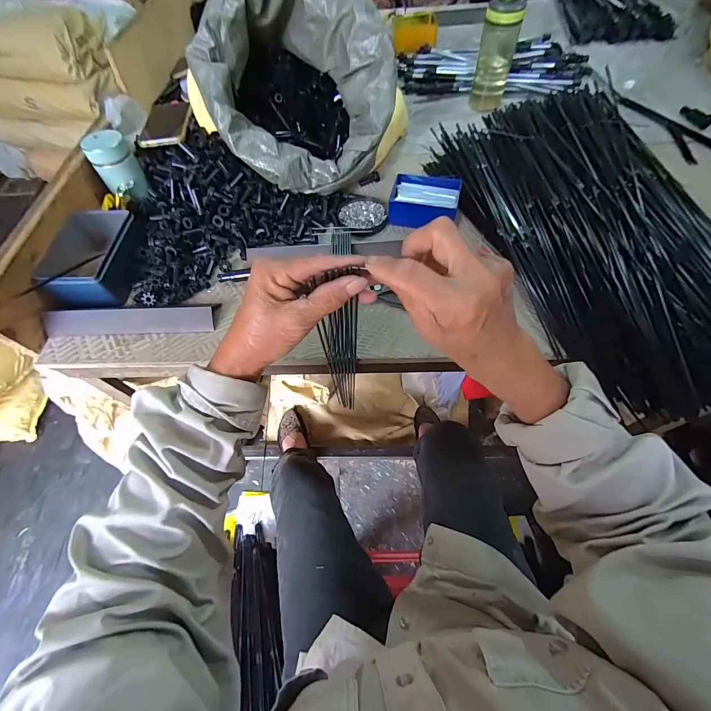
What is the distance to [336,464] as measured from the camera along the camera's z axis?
115.5 cm

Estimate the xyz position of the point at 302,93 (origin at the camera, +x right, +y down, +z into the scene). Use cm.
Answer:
(-10.4, -50.9, 66.0)

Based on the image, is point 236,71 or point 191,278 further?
point 236,71

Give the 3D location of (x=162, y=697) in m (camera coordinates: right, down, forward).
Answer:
(-0.104, 0.185, 0.183)

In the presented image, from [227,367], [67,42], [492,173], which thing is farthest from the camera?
[67,42]

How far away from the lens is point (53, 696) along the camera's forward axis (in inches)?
7.31

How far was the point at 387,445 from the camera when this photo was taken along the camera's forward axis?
3.590ft

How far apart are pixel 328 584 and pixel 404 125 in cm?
86.2

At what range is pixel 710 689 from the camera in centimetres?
16.7

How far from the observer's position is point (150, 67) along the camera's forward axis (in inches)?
30.59

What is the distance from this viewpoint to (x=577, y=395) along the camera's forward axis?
0.253 meters

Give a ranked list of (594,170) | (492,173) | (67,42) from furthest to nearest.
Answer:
(67,42) > (492,173) > (594,170)

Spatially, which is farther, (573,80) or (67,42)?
(67,42)

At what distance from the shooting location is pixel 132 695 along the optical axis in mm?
181

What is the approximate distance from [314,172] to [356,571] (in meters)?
0.636

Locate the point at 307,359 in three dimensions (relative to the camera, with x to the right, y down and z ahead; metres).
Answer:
(-0.065, 0.006, 0.458)

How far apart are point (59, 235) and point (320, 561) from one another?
631 millimetres

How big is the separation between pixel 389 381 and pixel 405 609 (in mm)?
833

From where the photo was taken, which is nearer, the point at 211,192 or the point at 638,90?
the point at 211,192

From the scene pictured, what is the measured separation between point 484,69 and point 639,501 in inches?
33.46

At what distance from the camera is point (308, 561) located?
19.82 inches

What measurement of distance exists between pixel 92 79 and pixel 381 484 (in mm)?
2524

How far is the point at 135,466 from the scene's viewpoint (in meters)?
0.238
